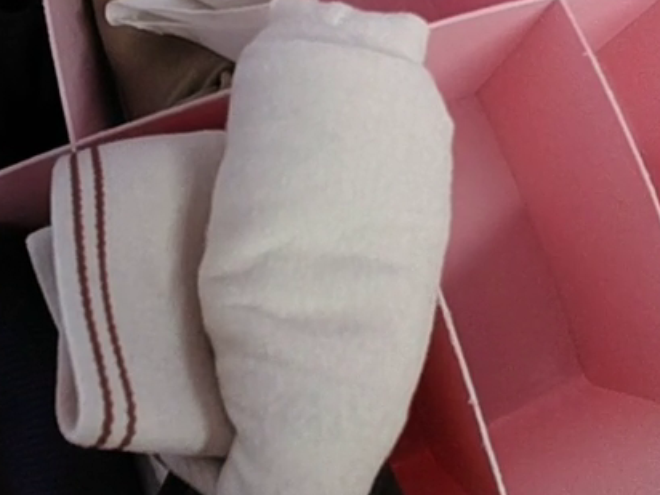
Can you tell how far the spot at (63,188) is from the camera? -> 8.3 centimetres
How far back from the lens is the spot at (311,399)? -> 7.7 centimetres
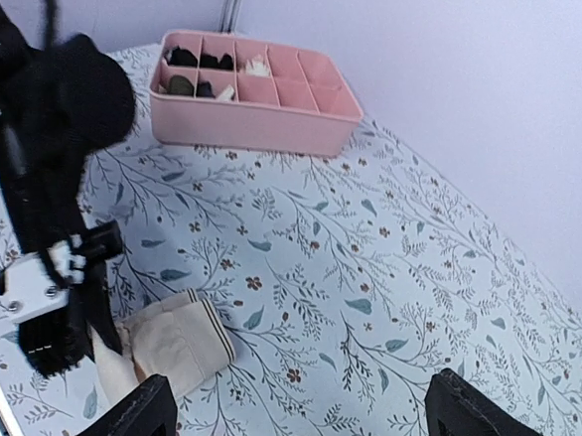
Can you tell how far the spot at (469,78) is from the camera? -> 48.1 centimetres
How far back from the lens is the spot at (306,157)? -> 50.4 centimetres
